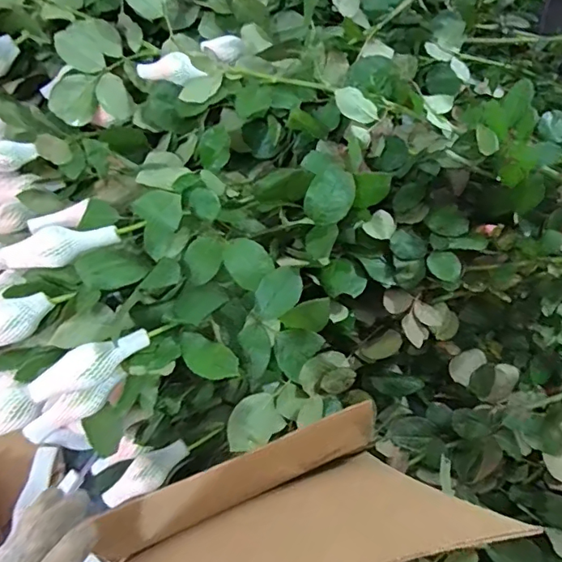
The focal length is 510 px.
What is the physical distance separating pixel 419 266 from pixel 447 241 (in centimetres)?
4.3

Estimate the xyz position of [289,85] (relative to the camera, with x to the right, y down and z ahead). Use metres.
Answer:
(0.012, -0.210, 0.554)

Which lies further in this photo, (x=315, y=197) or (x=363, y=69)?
(x=363, y=69)

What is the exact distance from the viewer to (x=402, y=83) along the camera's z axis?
54.2cm

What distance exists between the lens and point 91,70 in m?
0.60

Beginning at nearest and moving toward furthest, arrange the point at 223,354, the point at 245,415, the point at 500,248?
the point at 223,354, the point at 245,415, the point at 500,248

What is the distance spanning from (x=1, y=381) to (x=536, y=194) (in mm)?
529

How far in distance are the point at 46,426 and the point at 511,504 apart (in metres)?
0.44

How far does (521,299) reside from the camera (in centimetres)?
63.7

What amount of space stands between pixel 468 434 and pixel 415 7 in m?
0.57

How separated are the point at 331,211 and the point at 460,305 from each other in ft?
0.75

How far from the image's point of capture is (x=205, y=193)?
0.47 metres

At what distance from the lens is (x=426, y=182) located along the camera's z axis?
1.831 feet

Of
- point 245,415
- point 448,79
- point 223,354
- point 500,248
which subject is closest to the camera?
point 223,354

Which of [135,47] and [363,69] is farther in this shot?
[135,47]

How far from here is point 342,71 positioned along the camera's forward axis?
0.54m

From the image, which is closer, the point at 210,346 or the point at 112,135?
the point at 210,346

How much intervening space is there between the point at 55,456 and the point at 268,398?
9.16 inches

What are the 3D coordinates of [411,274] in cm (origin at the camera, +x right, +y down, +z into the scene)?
(13.5, -0.7, 50.9)

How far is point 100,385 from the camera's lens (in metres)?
0.44

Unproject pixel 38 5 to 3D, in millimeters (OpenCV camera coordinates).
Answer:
(-269, -312, 626)

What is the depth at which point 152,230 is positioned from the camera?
455 mm

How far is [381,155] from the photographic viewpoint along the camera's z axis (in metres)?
0.55
